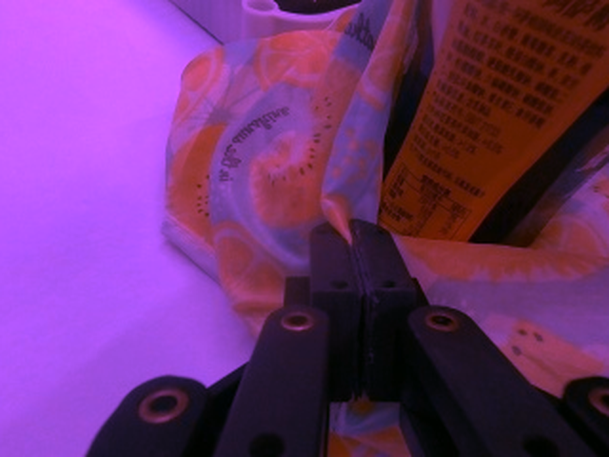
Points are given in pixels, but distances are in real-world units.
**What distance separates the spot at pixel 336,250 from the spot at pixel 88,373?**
8.6cm

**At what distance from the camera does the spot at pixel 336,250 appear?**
9.0cm

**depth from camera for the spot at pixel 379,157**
9.4cm

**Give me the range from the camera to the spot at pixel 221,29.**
21.6cm

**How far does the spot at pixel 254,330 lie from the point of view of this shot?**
11.8cm

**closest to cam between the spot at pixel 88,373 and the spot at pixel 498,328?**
the spot at pixel 498,328

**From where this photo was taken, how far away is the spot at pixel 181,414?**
5.5cm

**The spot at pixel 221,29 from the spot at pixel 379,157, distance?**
16.2cm

